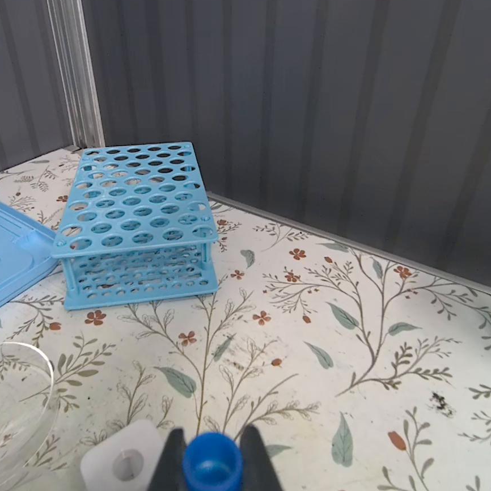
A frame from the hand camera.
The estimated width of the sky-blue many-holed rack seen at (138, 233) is 0.128 meters.
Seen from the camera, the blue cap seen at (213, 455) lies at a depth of 0.084 meters.
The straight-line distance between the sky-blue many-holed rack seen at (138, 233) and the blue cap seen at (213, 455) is 0.235 meters.
